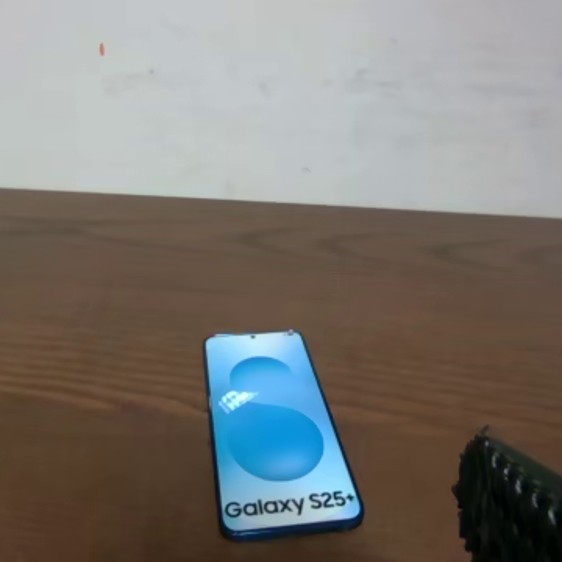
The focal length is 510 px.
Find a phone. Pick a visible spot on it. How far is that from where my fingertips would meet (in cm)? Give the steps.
Where the fingertips would meet: pixel (224, 461), depth ~ 9.5 cm
Phone: pixel (286, 490), depth ~ 27.1 cm
Forward = object depth - fingertip depth = 27.1 - 9.5 = 17.6 cm
Right of the fingertips ~ 3.1 cm
Down from the fingertips ~ 7.8 cm
Distance = sqrt(forward**2 + right**2 + down**2) = sqrt(17.6**2 + 3.1**2 + 7.8**2) = 19.5 cm
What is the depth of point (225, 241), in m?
0.532
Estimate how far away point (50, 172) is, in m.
0.635
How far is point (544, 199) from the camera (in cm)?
58.6
